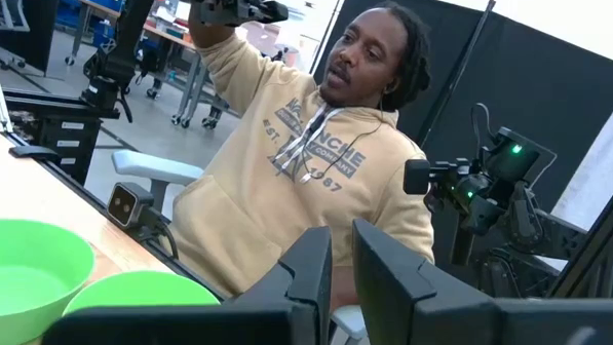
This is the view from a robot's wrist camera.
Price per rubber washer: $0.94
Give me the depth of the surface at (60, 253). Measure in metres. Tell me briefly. The camera is 0.324 metres from the surface at (60, 253).
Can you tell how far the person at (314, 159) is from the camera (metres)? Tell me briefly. 0.555 metres or so.
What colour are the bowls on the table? The bowls are bright green.
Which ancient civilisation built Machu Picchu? The Inca
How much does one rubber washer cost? $0.94
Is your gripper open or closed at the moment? Slightly open
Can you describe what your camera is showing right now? A person in a printed hoodie sits in a chair beside a table with bowls on it, with robotic equipment around them in a workshop-like room.
